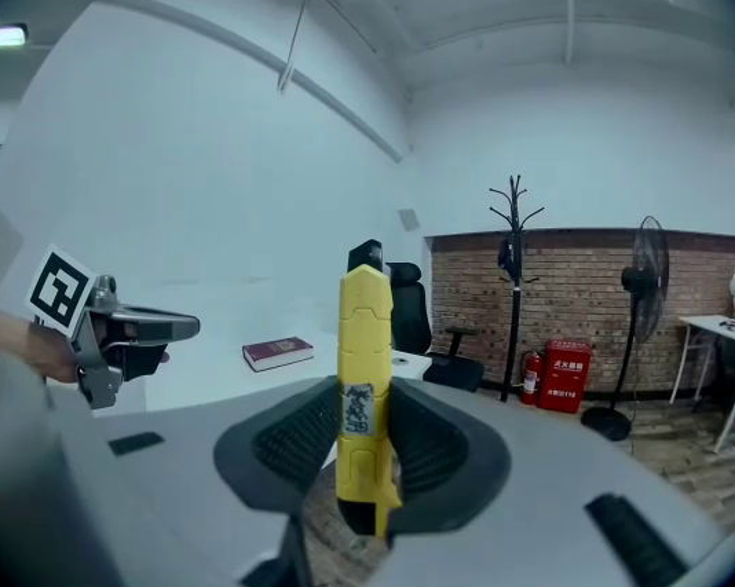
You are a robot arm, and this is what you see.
**Question:** Can you estimate how far the yellow plastic utility knife seen at (364, 322) is from pixel (231, 296), in inches?
**Answer:** 32.1 inches

**Question:** Is pixel (406, 156) further away from the camera than pixel (351, 388)?
**Answer:** yes

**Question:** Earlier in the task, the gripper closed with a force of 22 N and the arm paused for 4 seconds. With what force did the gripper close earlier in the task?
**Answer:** The gripper closed with a force of 22 N.

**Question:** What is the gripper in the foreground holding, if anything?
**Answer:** It is holding a yellow utility knife with a black end.

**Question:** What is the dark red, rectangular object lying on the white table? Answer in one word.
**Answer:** Book

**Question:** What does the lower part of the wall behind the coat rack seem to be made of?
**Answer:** It seems to be made of brick.

**Question:** Can you measure pixel (306, 149) to pixel (503, 325), in inches?
**Answer:** 80.7 inches

